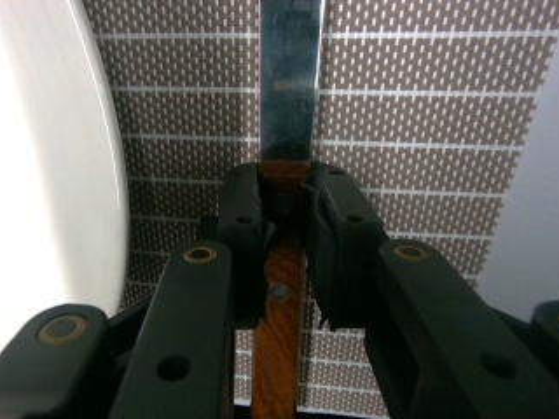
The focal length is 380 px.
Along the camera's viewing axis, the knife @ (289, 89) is 9.3 cm out.
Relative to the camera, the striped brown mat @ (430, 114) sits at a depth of 9.5 cm.
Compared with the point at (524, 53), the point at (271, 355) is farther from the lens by 2.6 cm.
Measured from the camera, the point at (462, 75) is 9.1 cm away.
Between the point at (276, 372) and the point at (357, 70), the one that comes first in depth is the point at (357, 70).
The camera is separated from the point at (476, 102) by 9.3 cm.
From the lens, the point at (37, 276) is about 10.9 cm away.
